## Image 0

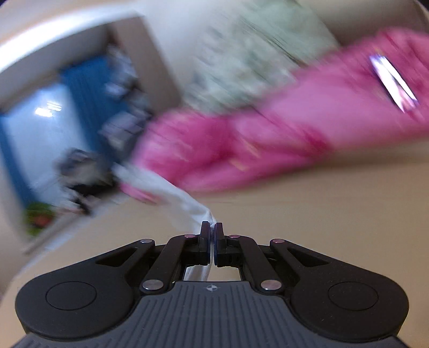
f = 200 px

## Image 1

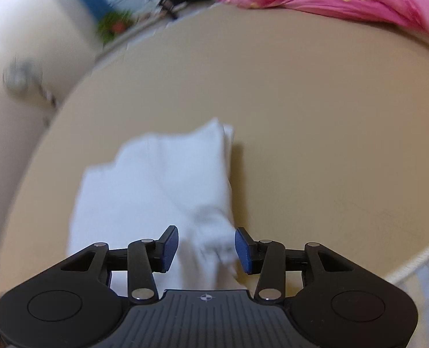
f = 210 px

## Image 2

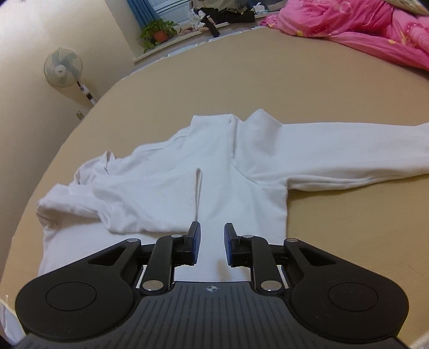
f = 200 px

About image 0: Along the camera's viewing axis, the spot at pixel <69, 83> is 6 ft out.
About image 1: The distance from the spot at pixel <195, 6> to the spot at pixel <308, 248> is 7 ft.
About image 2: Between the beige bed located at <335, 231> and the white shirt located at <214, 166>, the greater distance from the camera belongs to the white shirt.
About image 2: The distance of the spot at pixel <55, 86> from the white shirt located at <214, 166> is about 7 ft.
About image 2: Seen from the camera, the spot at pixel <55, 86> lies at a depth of 5 ft.
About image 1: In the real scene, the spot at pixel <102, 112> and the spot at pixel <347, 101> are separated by 2 ft, point to point.
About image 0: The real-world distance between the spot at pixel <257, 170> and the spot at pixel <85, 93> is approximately 8 ft.
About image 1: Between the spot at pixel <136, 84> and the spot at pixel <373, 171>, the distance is 2 ft.
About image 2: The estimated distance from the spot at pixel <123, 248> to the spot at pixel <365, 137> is 1 ft.
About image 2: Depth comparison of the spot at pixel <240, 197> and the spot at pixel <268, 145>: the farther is the spot at pixel <268, 145>.
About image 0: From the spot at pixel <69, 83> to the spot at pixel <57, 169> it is 4 ft.
